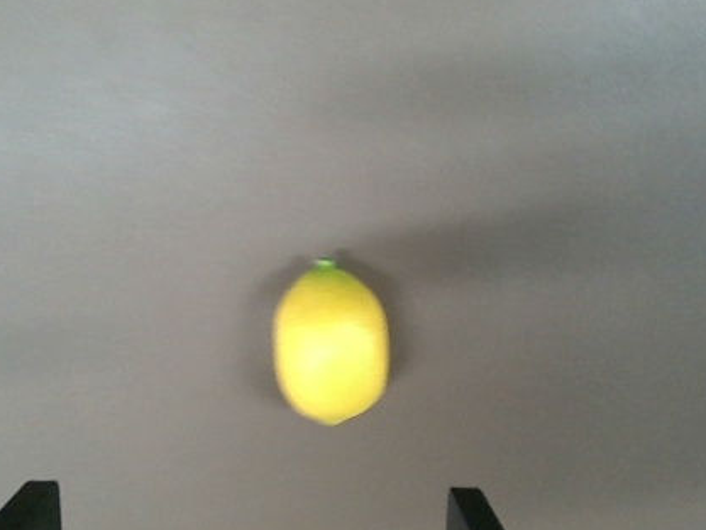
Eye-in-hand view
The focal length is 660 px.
Quick check: width of the lemon seen at column 330, row 331?
About 6.4cm.
What distance separates the lemon seen at column 330, row 331 from the camera?
Around 34.7cm.
How long is it, the lemon seen at column 330, row 331?
Around 9.3cm long.
